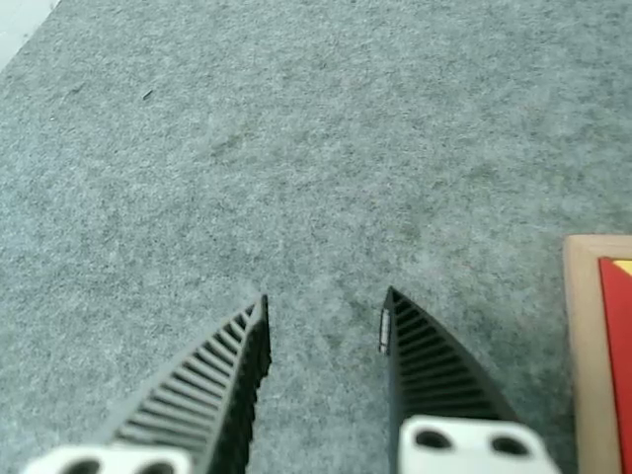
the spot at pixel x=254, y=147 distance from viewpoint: 0.237 metres.
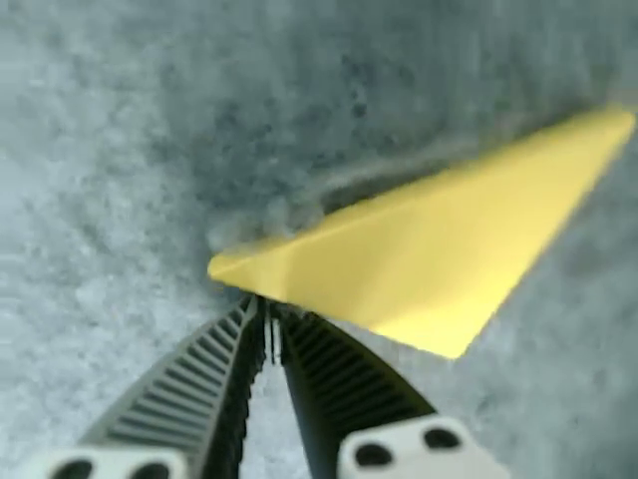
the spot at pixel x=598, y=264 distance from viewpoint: 0.126 metres.
